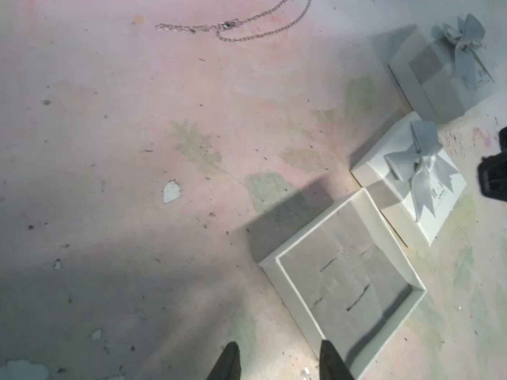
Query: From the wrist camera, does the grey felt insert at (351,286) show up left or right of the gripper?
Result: Right
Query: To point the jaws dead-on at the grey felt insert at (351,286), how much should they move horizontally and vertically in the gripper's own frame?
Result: 0.046 m right; 0.022 m down
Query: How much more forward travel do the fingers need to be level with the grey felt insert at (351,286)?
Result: 0.053 m
